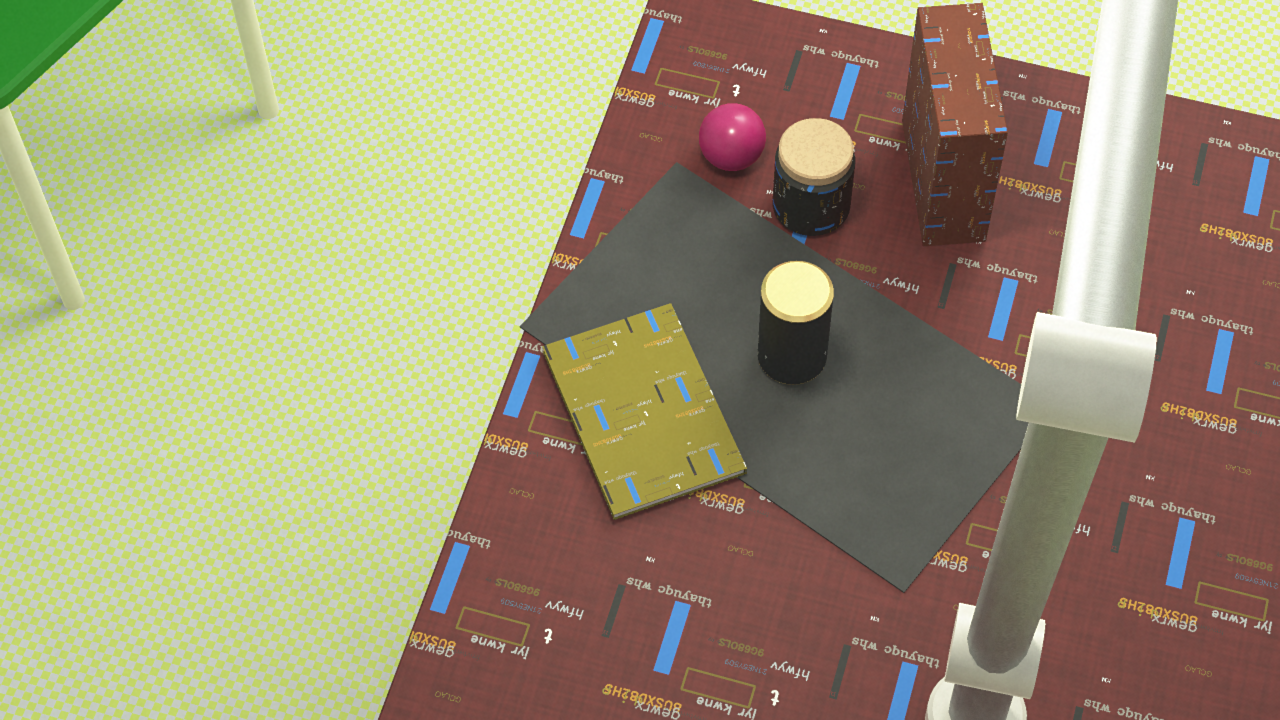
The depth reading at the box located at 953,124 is 2.22 meters.
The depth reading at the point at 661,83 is 2.48 meters.
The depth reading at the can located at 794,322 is 2.19 meters.
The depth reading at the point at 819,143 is 2.32 meters.
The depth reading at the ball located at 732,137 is 2.37 meters.
